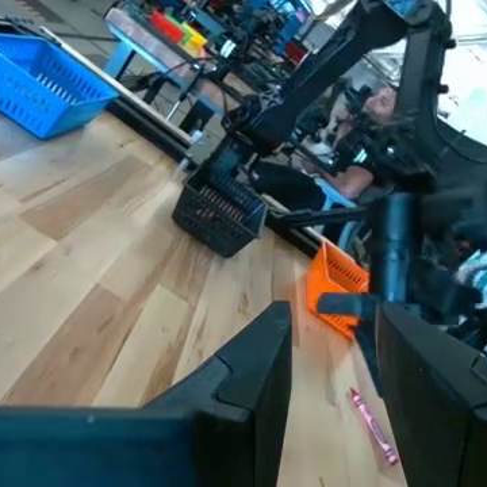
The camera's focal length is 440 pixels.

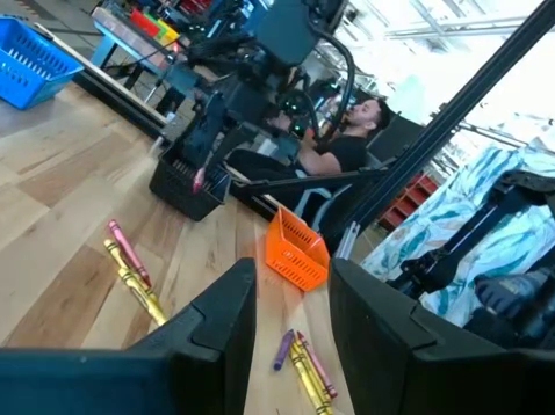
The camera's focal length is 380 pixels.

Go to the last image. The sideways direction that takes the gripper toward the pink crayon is left.
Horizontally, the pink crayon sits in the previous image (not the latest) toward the right.
